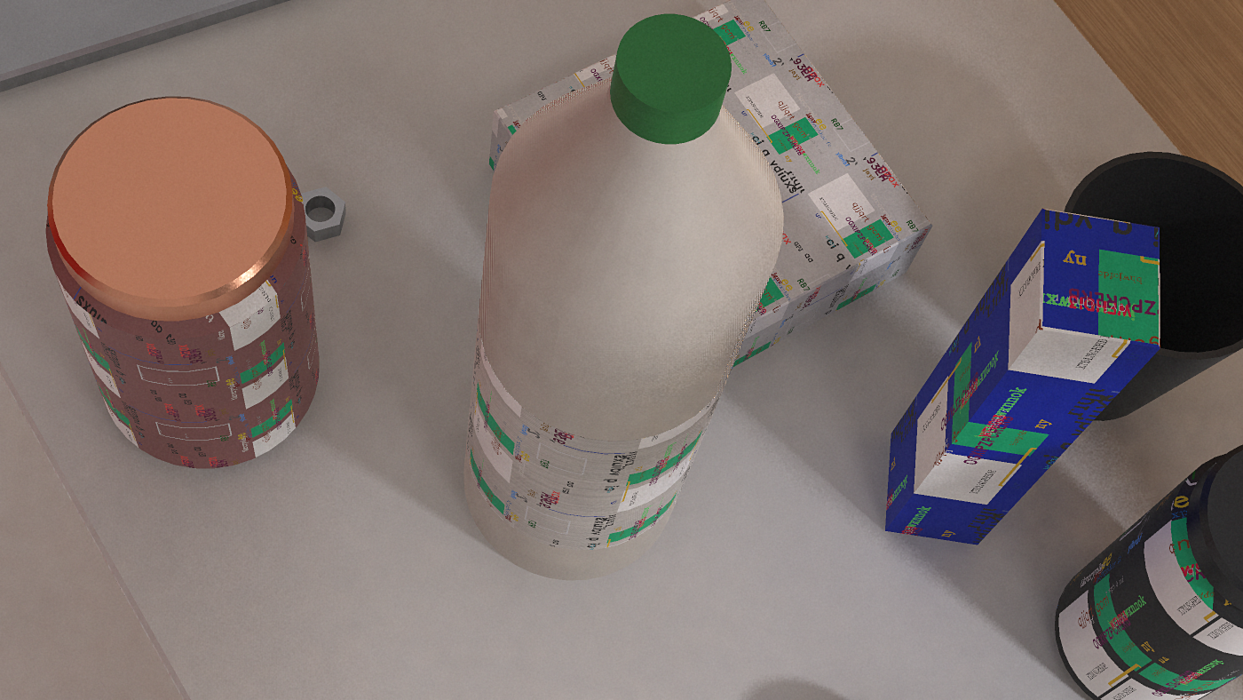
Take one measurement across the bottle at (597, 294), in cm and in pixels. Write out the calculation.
True span ≈ 8.7 cm
Opposite edges: (481, 283), (756, 310)
Apparent span = √((756 - 481)² + (310 - 283)²) = 276 px
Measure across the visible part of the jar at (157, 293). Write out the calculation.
True span ≈ 8.7 cm
Opposite edges: (74, 325), (307, 236)
Apparent span = √((307 - 74)² + (325 - 236)²) = 249 px
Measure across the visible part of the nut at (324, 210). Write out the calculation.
True span ≈ 2.3 cm
Opposite edges: (321, 187), (329, 237)
Apparent span = √((329 - 321)² + (237 - 187)²) = 51 px
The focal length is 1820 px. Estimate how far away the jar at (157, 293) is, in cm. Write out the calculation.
Depth = focal length × true span / apparent span = 1820 × 8.7 / 249 = 63.6 cm
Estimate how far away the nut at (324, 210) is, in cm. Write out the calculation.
Depth = focal length × true span / apparent span = 1820 × 2.3 / 51 = 82.1 cm
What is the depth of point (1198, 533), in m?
0.614
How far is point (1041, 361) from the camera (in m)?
0.595
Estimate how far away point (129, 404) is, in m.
0.683
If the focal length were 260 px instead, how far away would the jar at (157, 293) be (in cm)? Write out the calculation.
Depth = focal length × true span / apparent span = 260 × 8.7 / 249 = 9.1 cm
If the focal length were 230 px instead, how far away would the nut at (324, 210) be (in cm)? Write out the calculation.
Depth = focal length × true span / apparent span = 230 × 2.3 / 51 = 10.4 cm
